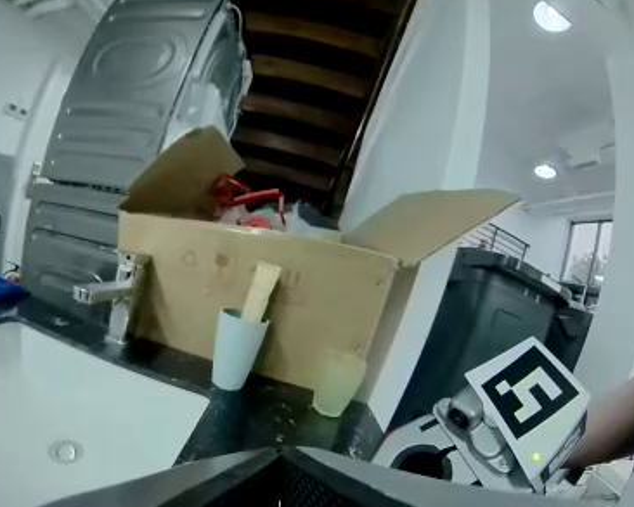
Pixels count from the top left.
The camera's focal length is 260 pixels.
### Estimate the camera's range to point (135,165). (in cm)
68.2 cm.

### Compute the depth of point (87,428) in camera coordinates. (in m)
0.214 m.

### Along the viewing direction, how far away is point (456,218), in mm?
497 mm.

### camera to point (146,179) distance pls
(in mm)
443 mm.

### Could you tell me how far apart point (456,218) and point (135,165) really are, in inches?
33.2 in.

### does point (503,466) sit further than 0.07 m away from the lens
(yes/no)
Yes.

